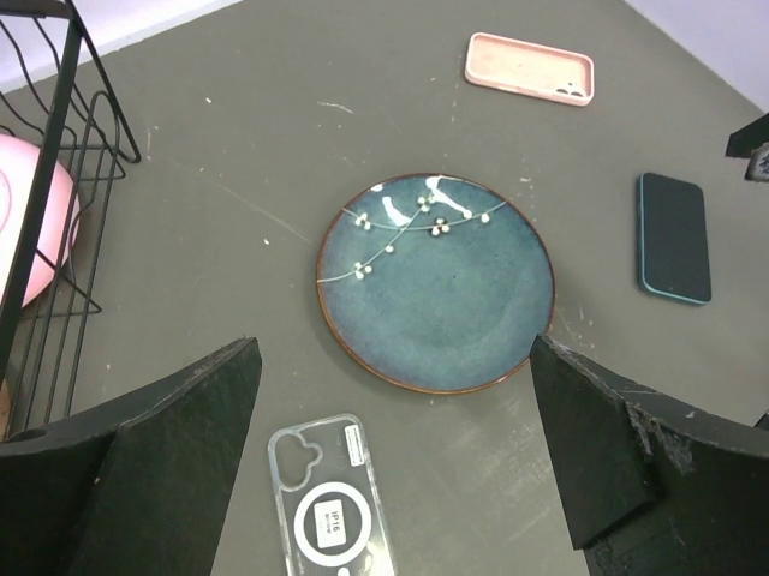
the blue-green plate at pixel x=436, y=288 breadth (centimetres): 20.9
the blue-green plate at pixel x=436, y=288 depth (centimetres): 42.8
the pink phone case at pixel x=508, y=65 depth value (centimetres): 56.1
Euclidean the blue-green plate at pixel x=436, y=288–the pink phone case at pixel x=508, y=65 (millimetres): 316
